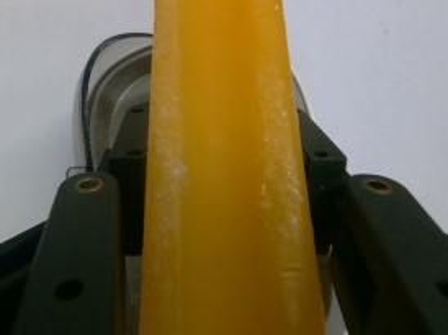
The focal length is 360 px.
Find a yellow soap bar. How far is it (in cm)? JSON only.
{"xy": [231, 281], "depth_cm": 6.6}
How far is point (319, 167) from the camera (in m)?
0.082
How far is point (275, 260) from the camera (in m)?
0.068
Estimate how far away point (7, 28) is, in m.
0.178
